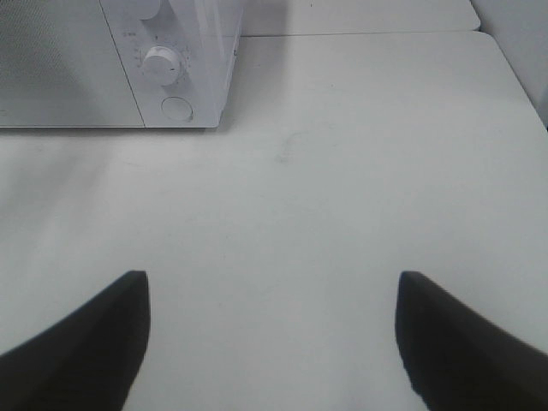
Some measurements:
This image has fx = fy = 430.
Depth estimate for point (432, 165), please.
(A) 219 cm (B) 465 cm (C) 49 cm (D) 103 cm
C
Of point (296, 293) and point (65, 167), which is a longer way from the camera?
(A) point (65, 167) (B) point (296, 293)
A
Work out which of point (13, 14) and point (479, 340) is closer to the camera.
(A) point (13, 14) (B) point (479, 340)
B
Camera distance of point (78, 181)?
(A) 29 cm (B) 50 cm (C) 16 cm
B
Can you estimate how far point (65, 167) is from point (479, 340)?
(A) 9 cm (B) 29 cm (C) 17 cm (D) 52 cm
D
